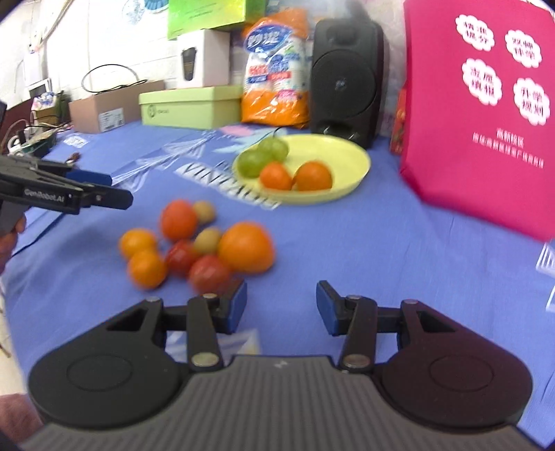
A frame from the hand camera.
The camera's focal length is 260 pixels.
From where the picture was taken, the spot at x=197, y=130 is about 21.3 inches away.
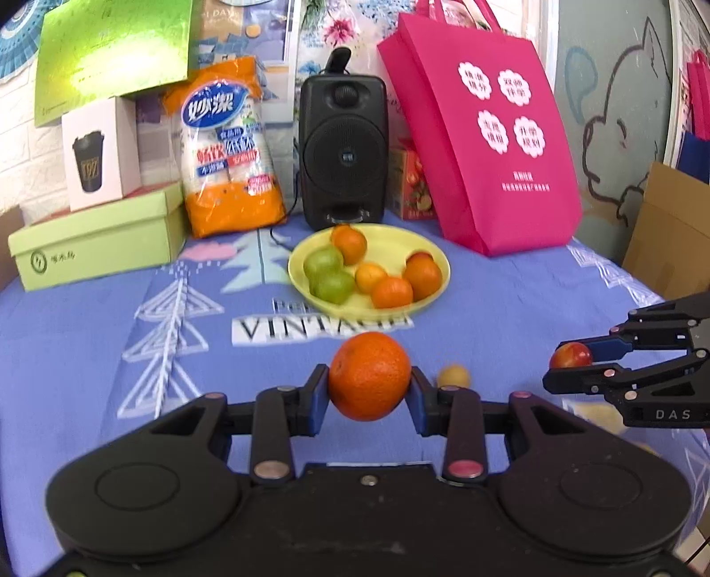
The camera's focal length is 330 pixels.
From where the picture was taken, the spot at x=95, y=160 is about 13.2 inches away.
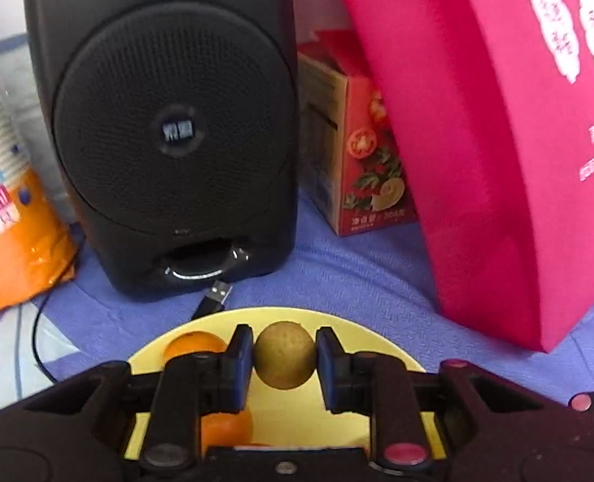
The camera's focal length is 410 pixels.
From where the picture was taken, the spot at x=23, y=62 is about 9.3 inches away.
